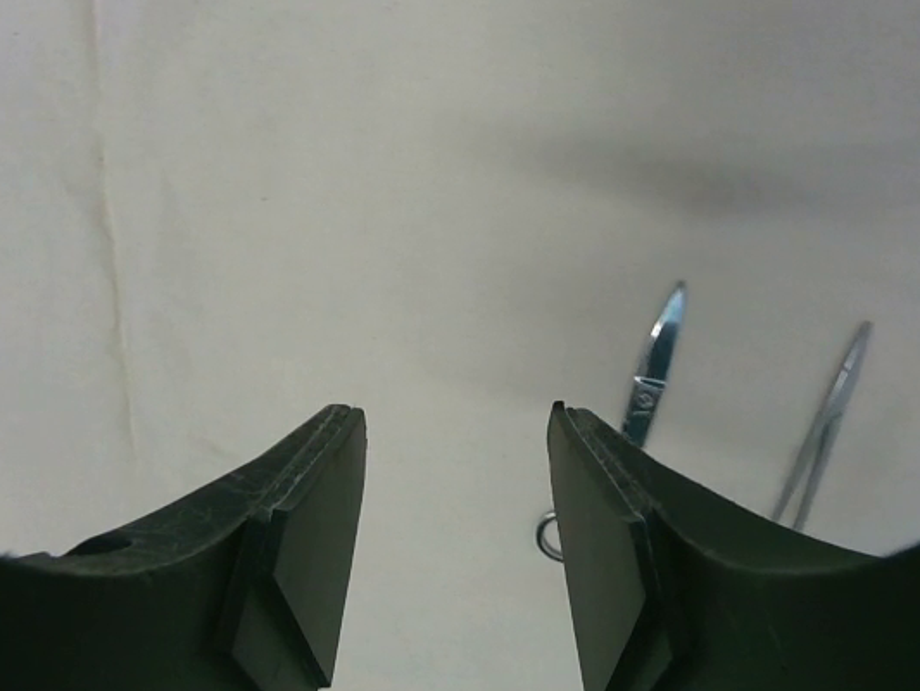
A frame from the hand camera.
how far ahead of the gripper tips is the thin metal instrument at (651, 379) along its axis

2.6 inches along the approach axis.

Q: lateral offset of the thin metal instrument at (651, 379) from the end effector's fingertips.

Approximately 2.9 inches to the right.

